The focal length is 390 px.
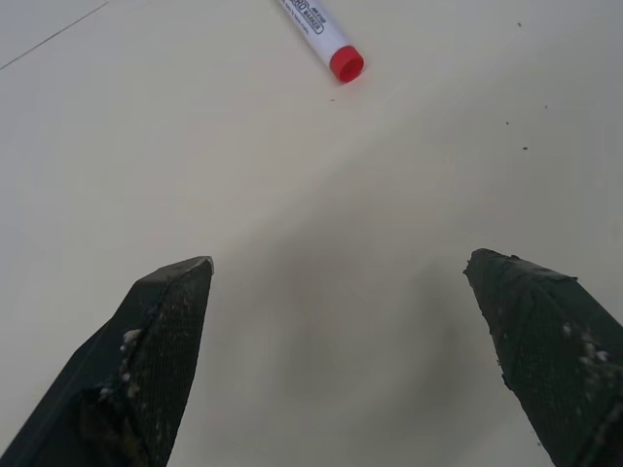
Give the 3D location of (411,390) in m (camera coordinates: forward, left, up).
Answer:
(0.110, -0.029, -0.045)

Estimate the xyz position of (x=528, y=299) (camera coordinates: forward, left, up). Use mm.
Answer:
(75, -42, -13)

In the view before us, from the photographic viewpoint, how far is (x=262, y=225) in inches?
5.93

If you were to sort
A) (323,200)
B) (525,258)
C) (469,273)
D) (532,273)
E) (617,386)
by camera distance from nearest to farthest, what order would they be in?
(617,386) → (532,273) → (469,273) → (525,258) → (323,200)

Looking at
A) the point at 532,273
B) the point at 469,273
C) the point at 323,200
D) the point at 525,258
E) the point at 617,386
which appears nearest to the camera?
the point at 617,386

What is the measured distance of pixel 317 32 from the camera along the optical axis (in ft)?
0.57

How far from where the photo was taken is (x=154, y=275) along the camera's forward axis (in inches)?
3.10

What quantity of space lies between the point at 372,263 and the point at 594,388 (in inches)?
3.22

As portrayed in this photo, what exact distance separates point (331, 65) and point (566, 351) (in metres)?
0.14

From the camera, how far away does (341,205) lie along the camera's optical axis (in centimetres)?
14.8

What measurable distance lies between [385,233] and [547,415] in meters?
0.08

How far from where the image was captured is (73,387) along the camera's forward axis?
0.183 ft

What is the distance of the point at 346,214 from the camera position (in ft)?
0.48

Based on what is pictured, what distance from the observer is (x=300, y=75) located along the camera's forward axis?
0.564ft

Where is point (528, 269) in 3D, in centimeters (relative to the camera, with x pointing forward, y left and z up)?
(7.9, -4.5, -0.7)

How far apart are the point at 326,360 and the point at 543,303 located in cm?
7.3

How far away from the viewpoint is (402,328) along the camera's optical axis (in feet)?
0.41

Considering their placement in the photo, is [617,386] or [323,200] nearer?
[617,386]

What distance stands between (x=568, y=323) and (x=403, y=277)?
0.07m

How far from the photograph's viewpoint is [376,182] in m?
0.15

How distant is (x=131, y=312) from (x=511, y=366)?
77 mm

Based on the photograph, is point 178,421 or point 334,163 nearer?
point 178,421

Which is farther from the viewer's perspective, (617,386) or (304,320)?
(304,320)
